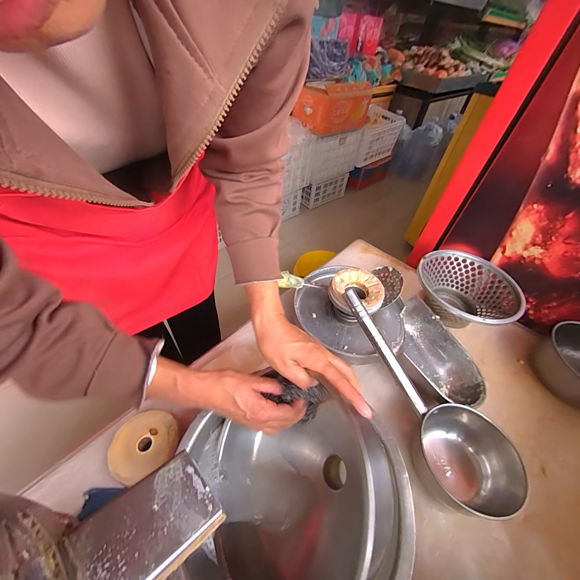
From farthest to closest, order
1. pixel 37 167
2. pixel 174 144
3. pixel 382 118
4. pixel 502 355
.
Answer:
pixel 382 118, pixel 502 355, pixel 174 144, pixel 37 167

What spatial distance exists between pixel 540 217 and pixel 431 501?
0.608 meters

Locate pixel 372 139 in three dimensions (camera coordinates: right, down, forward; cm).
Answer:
(65.1, -118.6, 207.4)

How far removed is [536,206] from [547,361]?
1.083 feet

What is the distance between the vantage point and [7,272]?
236 millimetres

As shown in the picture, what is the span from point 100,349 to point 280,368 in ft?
0.658

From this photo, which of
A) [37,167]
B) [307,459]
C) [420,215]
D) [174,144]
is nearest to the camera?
[37,167]

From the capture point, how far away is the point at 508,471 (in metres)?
0.375

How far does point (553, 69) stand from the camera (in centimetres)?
48.3

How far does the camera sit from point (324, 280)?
61.9 cm

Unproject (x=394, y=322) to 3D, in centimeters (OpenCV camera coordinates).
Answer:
(23.2, 7.3, 58.6)

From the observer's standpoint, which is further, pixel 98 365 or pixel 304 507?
pixel 304 507

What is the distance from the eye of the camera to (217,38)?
147 millimetres

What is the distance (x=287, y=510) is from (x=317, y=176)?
187.6 centimetres

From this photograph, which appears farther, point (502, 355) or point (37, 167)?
point (502, 355)

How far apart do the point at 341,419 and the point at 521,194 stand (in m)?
0.624

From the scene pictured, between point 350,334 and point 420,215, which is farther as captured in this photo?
point 420,215

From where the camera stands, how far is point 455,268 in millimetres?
702

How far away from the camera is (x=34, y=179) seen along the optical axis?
0.430ft

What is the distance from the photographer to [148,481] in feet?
0.525

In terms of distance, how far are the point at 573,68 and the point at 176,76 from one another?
27.27 inches

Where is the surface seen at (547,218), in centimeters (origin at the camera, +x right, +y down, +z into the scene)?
(55.3, -15.4, 56.6)

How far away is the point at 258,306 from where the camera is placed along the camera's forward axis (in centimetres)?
34.0
